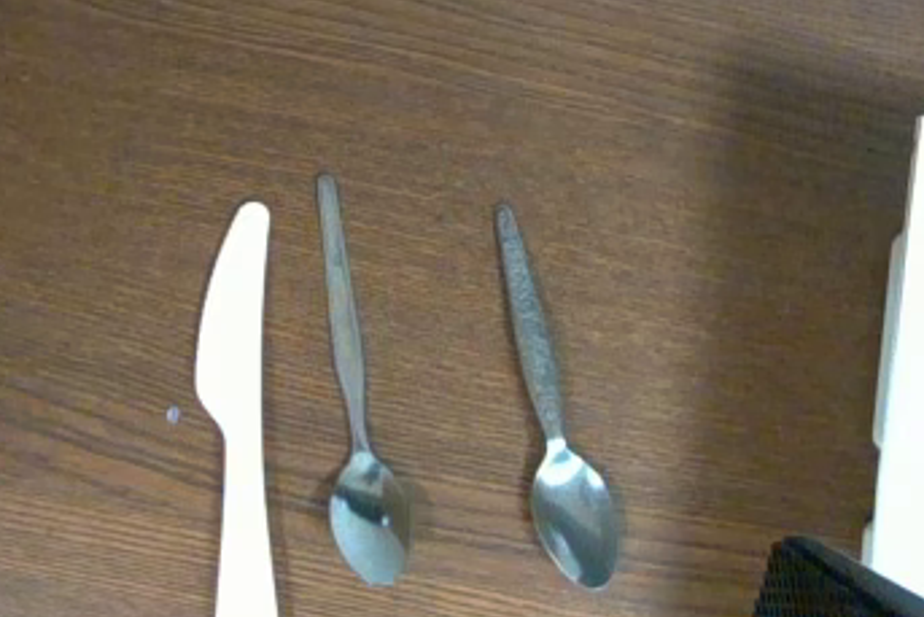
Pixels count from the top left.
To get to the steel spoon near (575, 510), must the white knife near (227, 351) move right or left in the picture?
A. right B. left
A. right
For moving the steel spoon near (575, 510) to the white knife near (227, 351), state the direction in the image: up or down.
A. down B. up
B. up
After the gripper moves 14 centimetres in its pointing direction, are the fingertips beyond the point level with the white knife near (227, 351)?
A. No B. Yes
A. No
